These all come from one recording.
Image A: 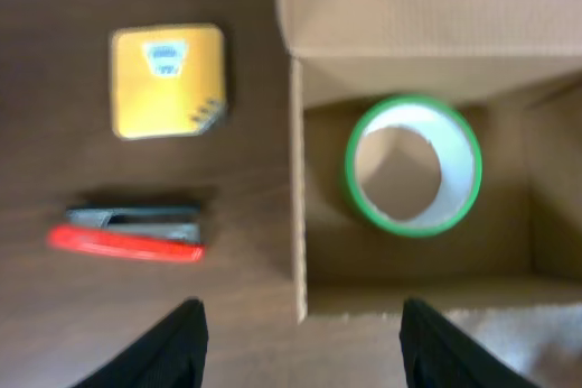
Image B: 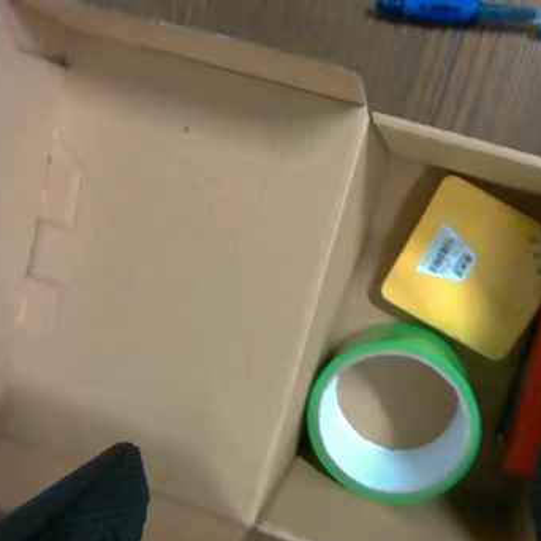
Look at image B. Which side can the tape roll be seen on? right
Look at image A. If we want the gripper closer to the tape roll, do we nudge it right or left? right
